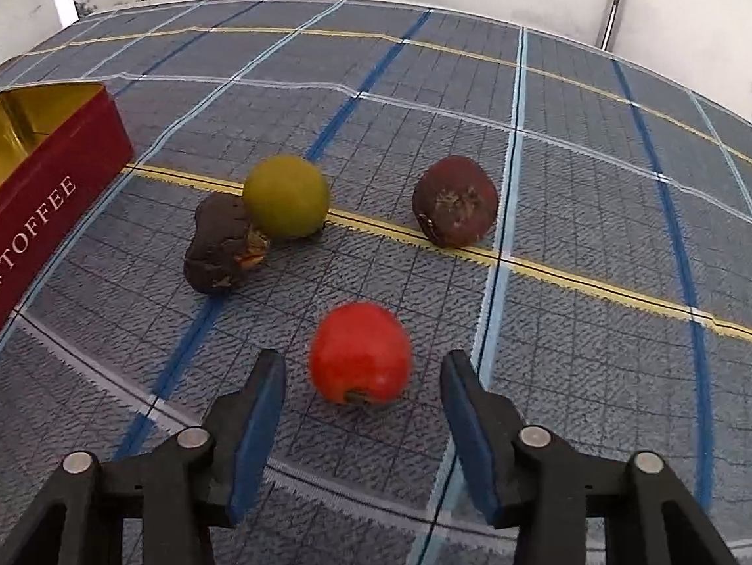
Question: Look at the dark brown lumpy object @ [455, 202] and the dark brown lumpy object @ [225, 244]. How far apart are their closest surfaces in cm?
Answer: 5.9 cm.

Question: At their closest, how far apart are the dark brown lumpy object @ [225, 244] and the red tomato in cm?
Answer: 3.8 cm.

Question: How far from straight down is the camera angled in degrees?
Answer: 35 degrees.

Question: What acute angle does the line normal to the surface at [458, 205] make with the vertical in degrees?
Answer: 44 degrees.

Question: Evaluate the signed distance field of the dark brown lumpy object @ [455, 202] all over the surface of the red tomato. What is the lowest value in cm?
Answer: 4.9 cm.

